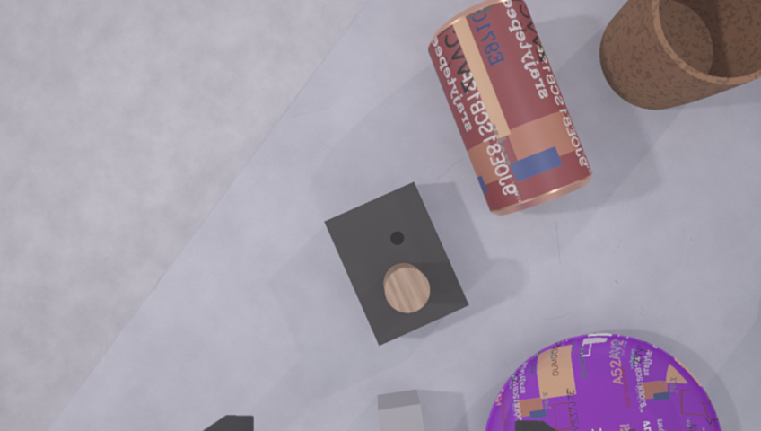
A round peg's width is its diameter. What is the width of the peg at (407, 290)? 2.6 centimetres
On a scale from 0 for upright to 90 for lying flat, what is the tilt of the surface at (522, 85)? 87 degrees
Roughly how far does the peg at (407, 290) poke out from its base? 3.4 centimetres
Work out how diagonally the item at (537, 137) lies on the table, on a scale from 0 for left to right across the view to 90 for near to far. 69 degrees
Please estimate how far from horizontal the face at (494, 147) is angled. 46 degrees
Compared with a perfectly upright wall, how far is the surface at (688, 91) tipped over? 1 degree
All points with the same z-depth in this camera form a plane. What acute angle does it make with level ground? 2 degrees
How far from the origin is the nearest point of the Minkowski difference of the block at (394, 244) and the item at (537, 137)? 3.7 centimetres
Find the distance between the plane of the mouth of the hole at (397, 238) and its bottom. 0.9 centimetres
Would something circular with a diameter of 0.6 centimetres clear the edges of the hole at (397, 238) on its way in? yes
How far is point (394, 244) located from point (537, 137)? 10.9 centimetres
